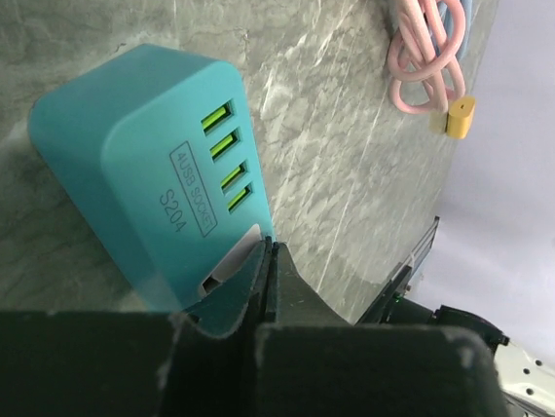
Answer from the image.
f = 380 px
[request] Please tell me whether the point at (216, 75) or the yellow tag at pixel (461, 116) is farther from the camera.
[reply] the yellow tag at pixel (461, 116)
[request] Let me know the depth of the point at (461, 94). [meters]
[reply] 0.265 m
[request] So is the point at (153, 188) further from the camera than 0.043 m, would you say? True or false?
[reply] true
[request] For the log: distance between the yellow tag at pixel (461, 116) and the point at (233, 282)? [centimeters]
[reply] 49.8 cm
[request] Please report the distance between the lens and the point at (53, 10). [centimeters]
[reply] 9.2 cm
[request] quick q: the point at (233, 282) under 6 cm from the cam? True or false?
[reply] false
